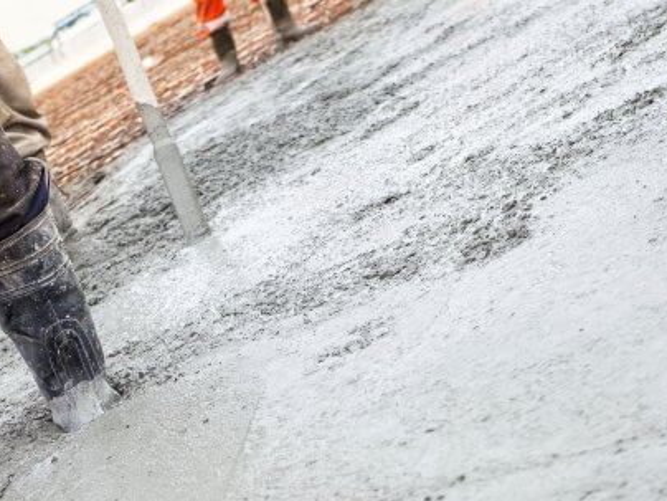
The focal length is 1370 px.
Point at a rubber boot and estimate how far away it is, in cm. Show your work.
Location: (47, 319)
Endpoints: (10, 237), (89, 420)
Size in the image = √((89 - 10)² + (420 - 237)²) = 199 px
Real size ≈ 30.6 cm
Distance = focal length × real size / size in the image = 1370 × 30.6 / 199 = 210.7 cm
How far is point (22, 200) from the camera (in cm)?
205.9
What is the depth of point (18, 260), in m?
2.066
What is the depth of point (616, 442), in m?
1.404
